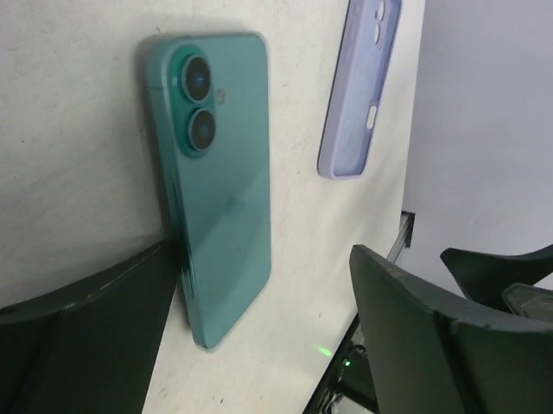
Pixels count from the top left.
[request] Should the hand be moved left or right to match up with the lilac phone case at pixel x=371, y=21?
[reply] right
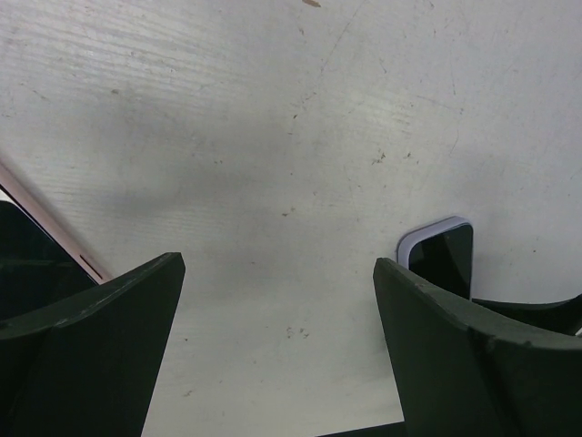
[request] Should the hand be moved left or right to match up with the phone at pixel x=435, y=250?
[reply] right
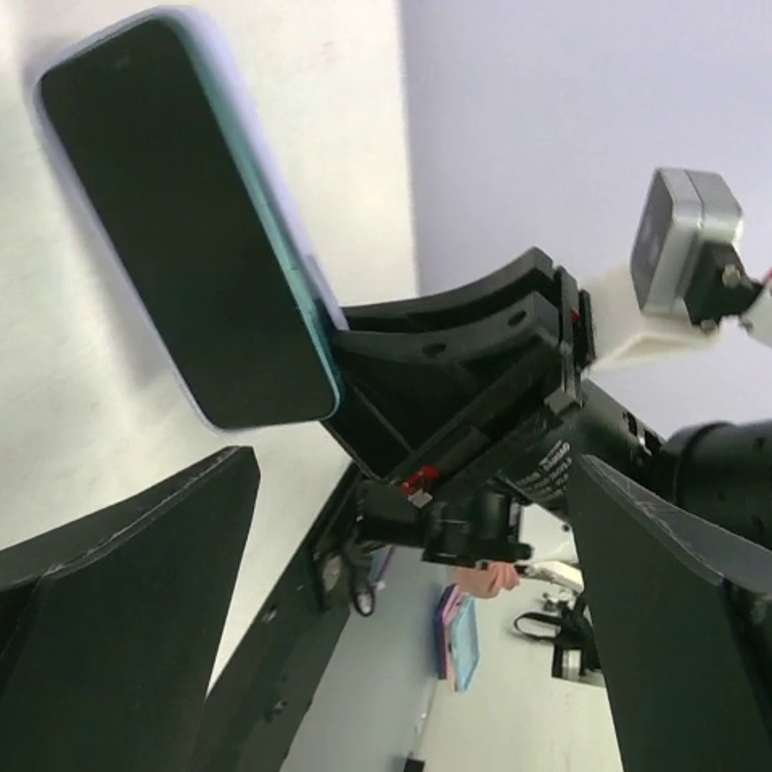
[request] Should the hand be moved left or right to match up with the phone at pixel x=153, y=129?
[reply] left
